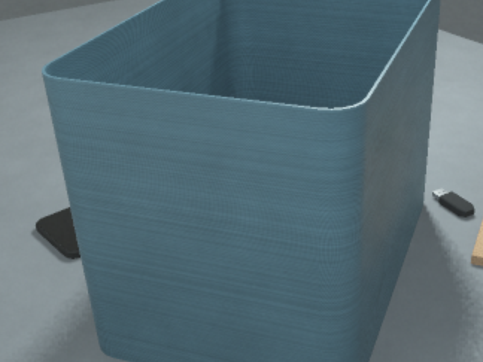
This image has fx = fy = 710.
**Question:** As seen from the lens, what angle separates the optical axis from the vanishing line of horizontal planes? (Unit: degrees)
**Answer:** 29

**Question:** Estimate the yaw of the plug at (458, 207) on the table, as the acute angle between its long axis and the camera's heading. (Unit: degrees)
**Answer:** 25

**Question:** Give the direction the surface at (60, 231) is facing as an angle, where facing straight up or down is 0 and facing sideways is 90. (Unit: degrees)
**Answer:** 1

